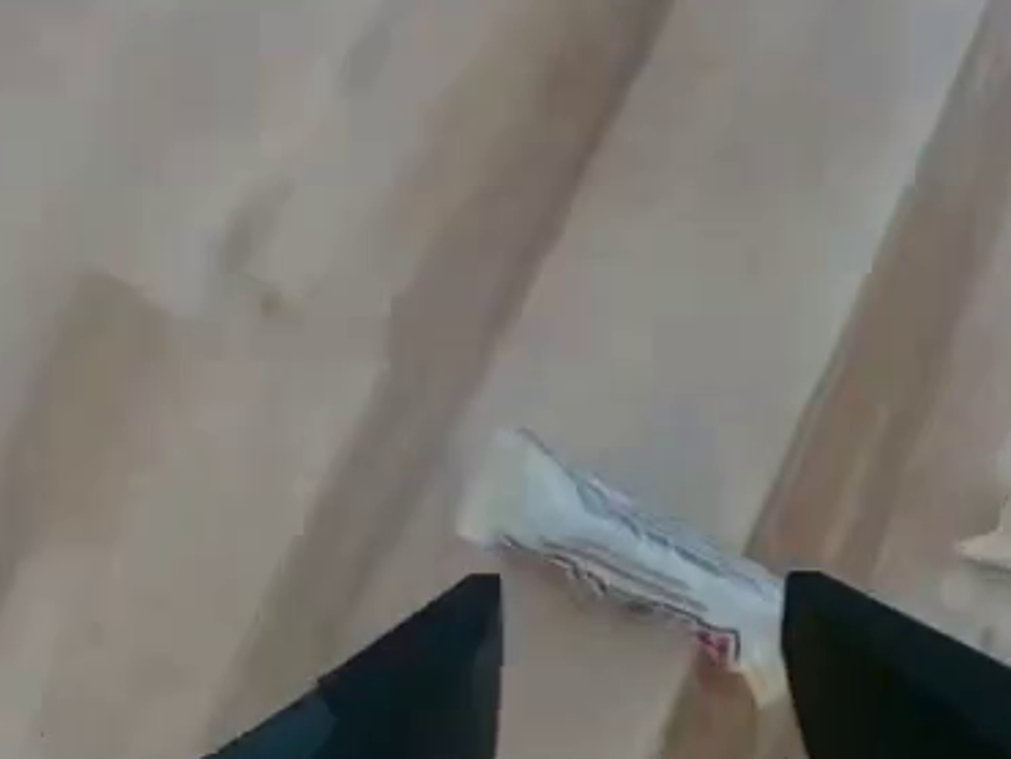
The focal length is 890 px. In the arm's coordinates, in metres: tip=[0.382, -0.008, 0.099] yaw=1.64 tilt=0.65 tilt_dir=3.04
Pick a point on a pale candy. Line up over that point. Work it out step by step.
Pale candy: at (624, 558)
Spot straight below the gripper: (566, 670)
Offset right in the image ~ 0.013 m
Offset up in the image ~ 0.025 m
Image right, in the arm's axes = (cos(yaw), sin(yaw)) = (cos(1.64), sin(1.64)) = (-0.069, 0.998)
Image up, in the arm's axes = (-sin(yaw), cos(yaw)) = (-0.998, -0.069)
Move = offset right * image right + offset up * image up = 0.013 * (-0.069, 0.998) + 0.025 * (-0.998, -0.069) = (-0.026, 0.011) m
New position = tip + move = (0.382, -0.008) + (-0.026, 0.011) = (0.356, 0.003) m
Distance to move = sqrt((-0.026)**2 + 0.011**2) = 0.028 m
Lined up to begin with (within 0.02 m)? 0.028 >= 0.02, so no
